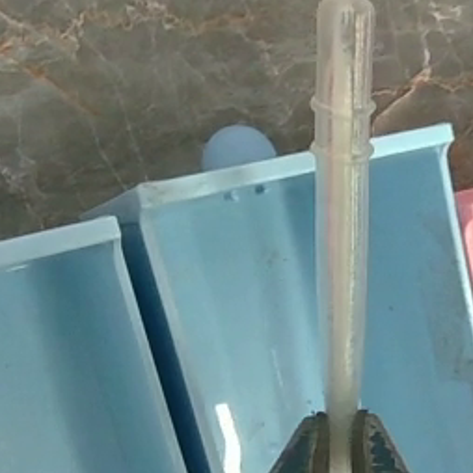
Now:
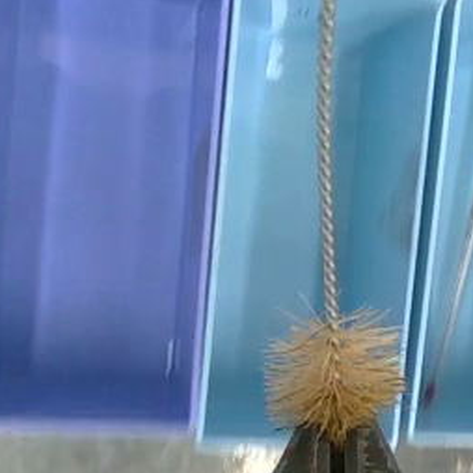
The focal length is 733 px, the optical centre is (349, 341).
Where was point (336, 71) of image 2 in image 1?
[22, 302]
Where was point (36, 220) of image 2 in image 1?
out of view
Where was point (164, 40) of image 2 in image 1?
out of view
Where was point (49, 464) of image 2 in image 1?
out of view
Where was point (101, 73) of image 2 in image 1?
out of view
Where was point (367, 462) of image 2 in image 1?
on the gripper
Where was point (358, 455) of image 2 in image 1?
on the gripper
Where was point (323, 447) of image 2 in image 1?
on the gripper
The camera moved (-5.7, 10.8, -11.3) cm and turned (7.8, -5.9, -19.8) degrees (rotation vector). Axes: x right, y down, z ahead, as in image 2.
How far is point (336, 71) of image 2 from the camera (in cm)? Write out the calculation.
Match in image 1: (22, 302)
Lens distortion: small
Corrected for the turn = (22, 302) rotated by (-7.8, 5.9, 19.8) degrees = (124, 308)
Disparity in y = 308 − 71 = 237 px
Pixels from centre = 308 − 341 = -33 px
Depth = (focal length × move down − pixels from centre × move ahead) / disparity = (733 × 10.8 − (-33) × (-11.3)) / 237 = (7916.4 − 372.9) / 237 = 7543.5 / 237 = 31.8 cm
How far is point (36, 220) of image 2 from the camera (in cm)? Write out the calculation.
Match in image 1: out of view, so can't triangulate
Depth ≈ 28.4 cm
